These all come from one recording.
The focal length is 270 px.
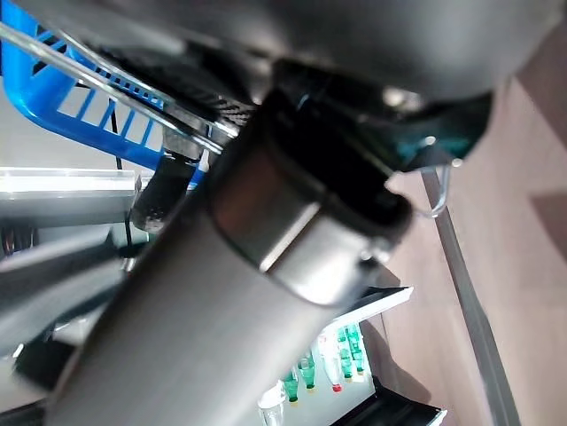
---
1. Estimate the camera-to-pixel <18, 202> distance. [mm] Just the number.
448
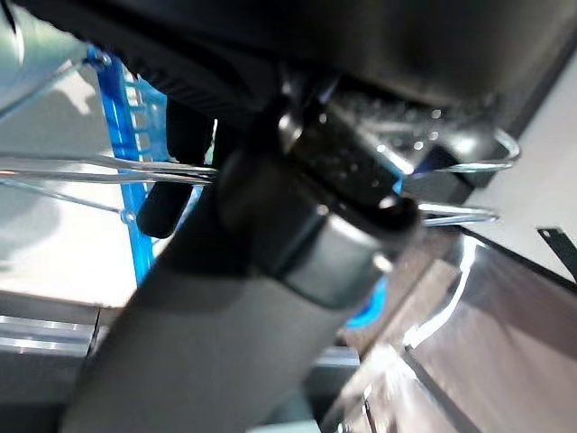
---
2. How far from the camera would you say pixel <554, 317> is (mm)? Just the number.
774
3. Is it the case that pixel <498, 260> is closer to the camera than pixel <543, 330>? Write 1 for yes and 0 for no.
0
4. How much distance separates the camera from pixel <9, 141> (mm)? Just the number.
434
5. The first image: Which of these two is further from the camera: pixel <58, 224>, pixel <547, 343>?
pixel <547, 343>
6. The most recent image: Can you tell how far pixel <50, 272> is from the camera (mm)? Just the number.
548
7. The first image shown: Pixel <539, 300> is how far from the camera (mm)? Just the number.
852
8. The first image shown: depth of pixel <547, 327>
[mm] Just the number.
840
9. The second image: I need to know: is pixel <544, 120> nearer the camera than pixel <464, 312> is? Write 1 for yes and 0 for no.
1
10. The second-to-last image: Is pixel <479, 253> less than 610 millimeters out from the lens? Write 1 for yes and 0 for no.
0
